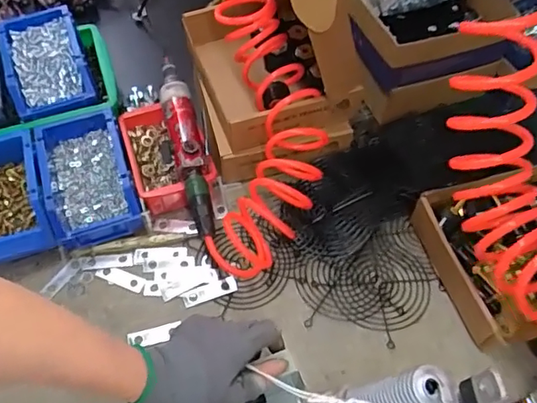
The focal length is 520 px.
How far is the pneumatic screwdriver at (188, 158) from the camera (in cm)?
63.0
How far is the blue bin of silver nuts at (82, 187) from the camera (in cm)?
65.0
